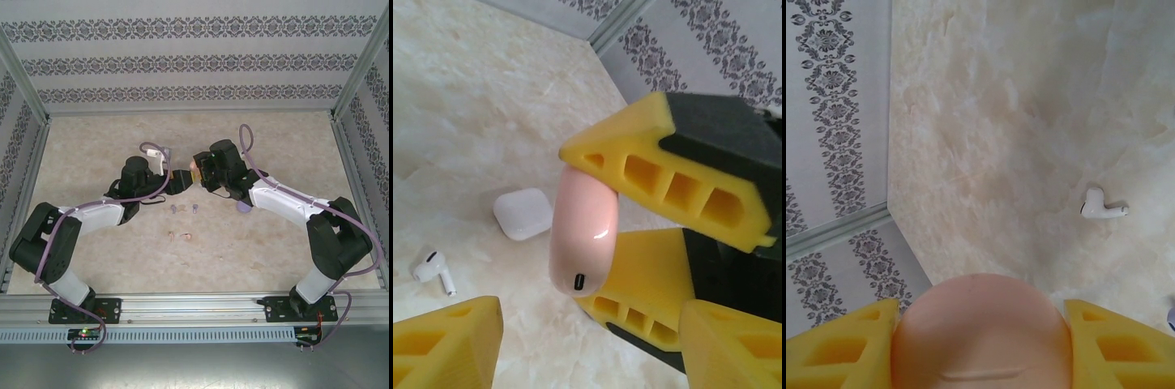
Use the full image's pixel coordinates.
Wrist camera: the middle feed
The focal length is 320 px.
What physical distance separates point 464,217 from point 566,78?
13.53 inches

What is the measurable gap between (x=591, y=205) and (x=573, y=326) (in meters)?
0.223

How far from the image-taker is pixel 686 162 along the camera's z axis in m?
0.083

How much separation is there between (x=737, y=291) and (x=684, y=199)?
65mm

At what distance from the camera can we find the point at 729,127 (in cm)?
8.7

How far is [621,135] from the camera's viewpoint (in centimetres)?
8.9

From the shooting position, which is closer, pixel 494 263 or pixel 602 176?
pixel 602 176

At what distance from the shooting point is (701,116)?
0.091m

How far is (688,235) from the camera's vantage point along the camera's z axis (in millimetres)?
156

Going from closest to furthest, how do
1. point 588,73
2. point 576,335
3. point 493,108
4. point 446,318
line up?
point 446,318 < point 576,335 < point 493,108 < point 588,73

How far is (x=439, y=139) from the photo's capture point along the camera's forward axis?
284 mm

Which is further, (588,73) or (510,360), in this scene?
(588,73)

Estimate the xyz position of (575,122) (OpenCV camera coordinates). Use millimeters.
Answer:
(-18, -105, 470)

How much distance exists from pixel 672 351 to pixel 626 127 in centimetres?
8.6

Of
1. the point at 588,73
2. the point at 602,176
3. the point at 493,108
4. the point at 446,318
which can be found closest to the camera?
the point at 446,318

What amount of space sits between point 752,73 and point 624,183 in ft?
2.035

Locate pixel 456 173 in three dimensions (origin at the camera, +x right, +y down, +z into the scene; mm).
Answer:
(-115, -18, 279)

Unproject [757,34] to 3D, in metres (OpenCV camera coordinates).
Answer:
(0.310, -0.292, 0.577)

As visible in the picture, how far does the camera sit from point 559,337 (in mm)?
269

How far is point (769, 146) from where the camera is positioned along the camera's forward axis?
0.263 ft

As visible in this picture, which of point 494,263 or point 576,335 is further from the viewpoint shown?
point 576,335

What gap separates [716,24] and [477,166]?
55.9 cm

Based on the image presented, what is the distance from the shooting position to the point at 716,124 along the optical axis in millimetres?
87
